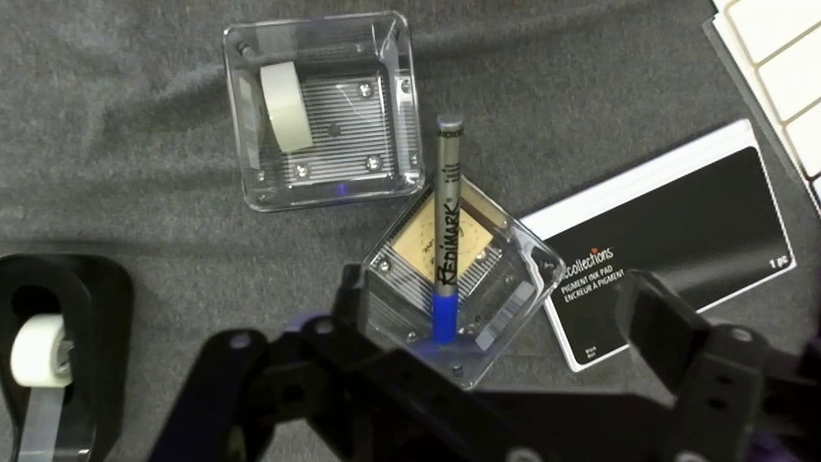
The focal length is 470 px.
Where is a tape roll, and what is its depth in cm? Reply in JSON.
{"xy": [278, 74], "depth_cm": 28.3}
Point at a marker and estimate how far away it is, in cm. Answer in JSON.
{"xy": [451, 127], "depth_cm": 23.6}
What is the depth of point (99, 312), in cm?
29.0
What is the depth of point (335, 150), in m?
0.336
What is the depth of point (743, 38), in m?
0.358
